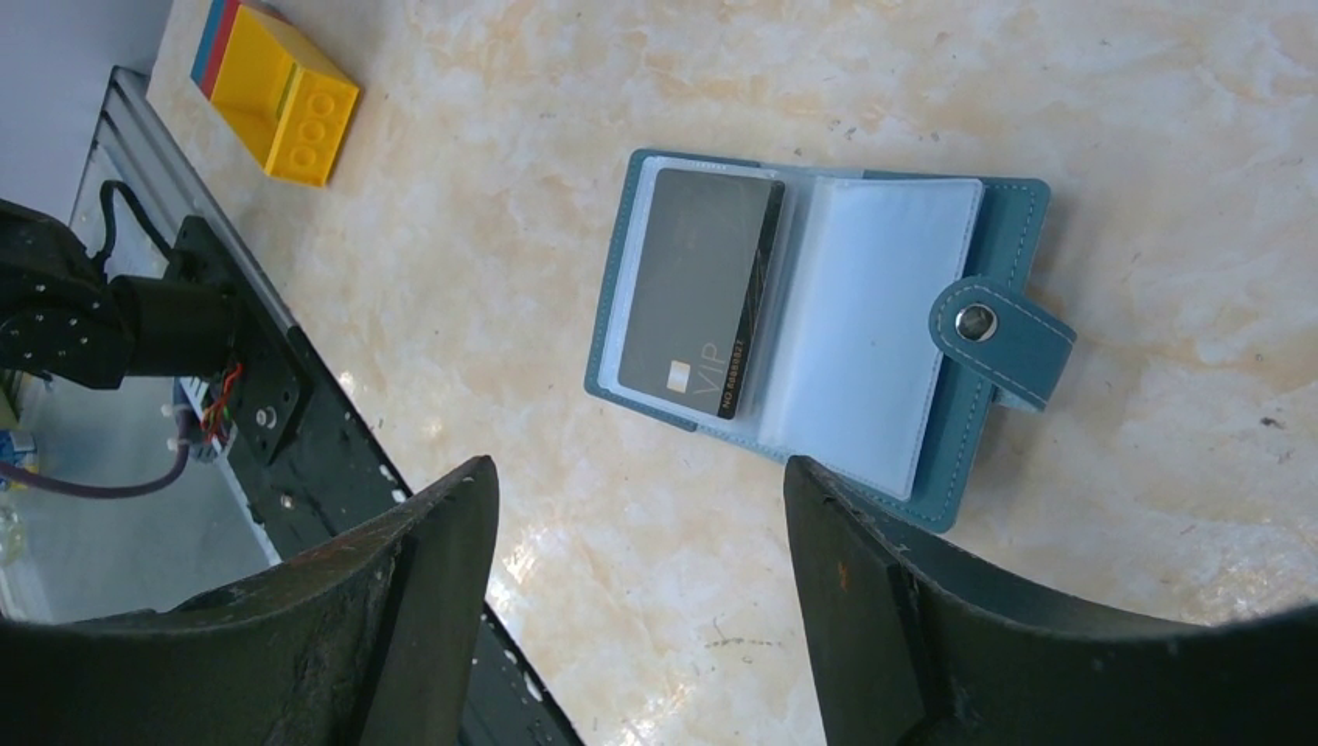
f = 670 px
Which is further into the scene, the black VIP card or the teal card holder? Answer: the black VIP card
